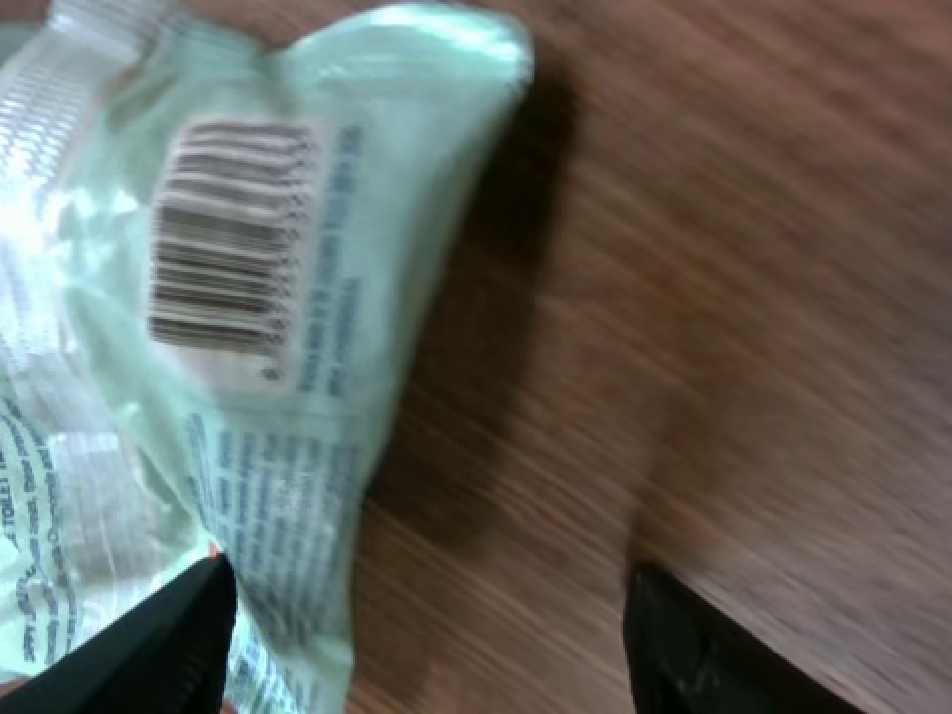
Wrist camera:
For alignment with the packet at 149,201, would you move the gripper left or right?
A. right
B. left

B.

